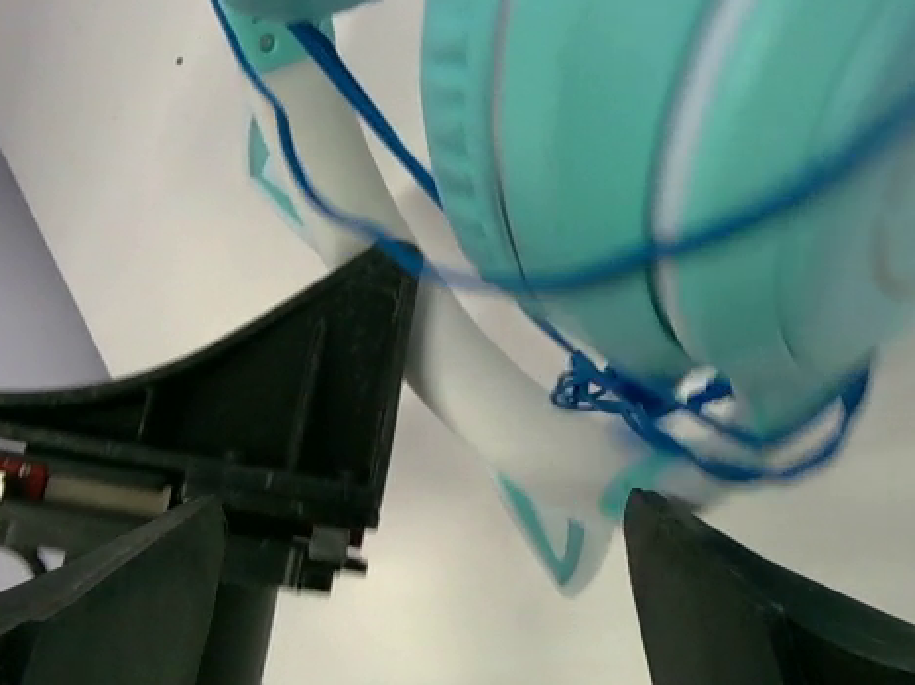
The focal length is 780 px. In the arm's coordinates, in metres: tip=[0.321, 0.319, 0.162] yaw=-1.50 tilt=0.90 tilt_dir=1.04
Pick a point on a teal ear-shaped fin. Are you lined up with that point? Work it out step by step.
Teal ear-shaped fin: pixel (567, 542)
Going straight down, the gripper lands at: (758, 349)
Offset right in the image ≈ -0.010 m
Offset up in the image ≈ -0.037 m
Image right, in the arm's axes = (cos(yaw), sin(yaw)) = (cos(-1.50), sin(-1.50)) = (0.071, -0.997)
Image up, in the arm's axes = (-sin(yaw), cos(yaw)) = (0.997, 0.071)
Move = offset right × image right + offset up × image up = -0.010 × (0.071, -0.997) + (-0.037) × (0.997, 0.071) = (-0.038, 0.007) m
New position = tip + move = (0.321, 0.319) + (-0.038, 0.007) = (0.283, 0.326) m
Distance to move = √((-0.038)² + 0.007²) = 0.039 m
Lined up (within 0.02 m)? 0.039 ≥ 0.02, so no
